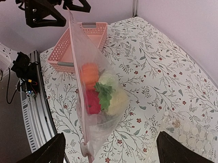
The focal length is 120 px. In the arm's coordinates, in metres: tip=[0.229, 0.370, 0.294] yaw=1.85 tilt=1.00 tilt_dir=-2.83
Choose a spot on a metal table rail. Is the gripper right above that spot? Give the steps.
Metal table rail: at (37, 112)
Going straight down, the gripper lands at: (116, 144)
Error right in the picture ≈ -0.313 m
Error up in the picture ≈ 0.106 m
Picture right, in the arm's axes = (cos(yaw), sin(yaw)) = (cos(1.85), sin(1.85)) = (-0.276, 0.961)
Picture up, in the arm's axes = (-sin(yaw), cos(yaw)) = (-0.961, -0.276)
Move = error right × picture right + error up × picture up = -0.313 × (-0.276, 0.961) + 0.106 × (-0.961, -0.276) = (-0.015, -0.330) m
New position = tip + move = (0.229, 0.370) + (-0.015, -0.330) = (0.214, 0.040) m
Length of the move = √((-0.015)² + (-0.330)²) = 0.330 m
Lined up (within 0.02 m)? 0.330 ≥ 0.02, so no
